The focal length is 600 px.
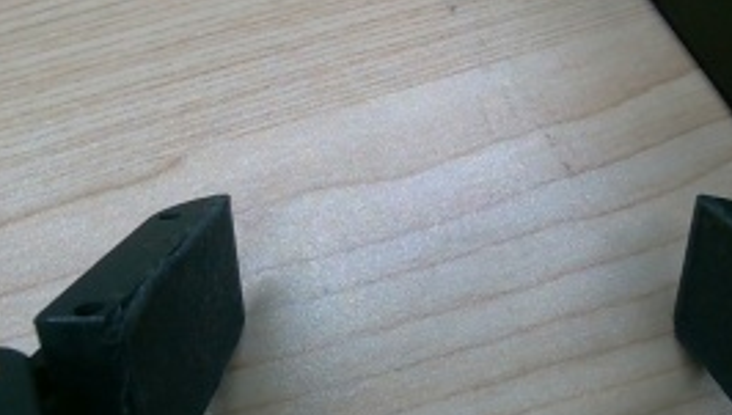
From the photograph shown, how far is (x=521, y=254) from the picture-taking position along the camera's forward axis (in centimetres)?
10.5

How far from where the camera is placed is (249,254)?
10.9 centimetres

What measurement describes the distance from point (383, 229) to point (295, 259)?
1.7cm

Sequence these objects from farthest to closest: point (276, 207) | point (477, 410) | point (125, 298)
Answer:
point (276, 207)
point (477, 410)
point (125, 298)

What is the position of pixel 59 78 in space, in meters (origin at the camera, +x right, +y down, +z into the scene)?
(-0.063, -0.026, 0.131)

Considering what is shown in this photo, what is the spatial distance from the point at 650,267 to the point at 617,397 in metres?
0.025

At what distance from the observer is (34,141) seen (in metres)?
0.124

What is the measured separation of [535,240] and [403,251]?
24 mm

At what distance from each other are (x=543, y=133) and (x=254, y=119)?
0.189 ft

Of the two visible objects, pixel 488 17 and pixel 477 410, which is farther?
pixel 488 17

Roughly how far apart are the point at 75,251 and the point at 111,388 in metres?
0.056

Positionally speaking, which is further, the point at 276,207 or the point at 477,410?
the point at 276,207

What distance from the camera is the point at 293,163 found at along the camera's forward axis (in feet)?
0.386

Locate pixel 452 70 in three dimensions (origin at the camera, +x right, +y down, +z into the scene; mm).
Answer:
(18, -29, 126)

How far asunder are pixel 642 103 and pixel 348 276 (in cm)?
7.0

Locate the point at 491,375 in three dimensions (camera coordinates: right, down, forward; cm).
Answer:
(2.1, 2.8, 9.5)

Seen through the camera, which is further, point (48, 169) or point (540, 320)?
point (48, 169)

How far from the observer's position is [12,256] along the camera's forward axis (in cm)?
11.2

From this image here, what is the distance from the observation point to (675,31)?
12.7 centimetres

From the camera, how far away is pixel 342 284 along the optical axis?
0.344ft

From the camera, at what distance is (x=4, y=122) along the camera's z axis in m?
0.127

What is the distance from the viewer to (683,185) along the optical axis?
0.360 feet

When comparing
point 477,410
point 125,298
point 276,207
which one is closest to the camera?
point 125,298
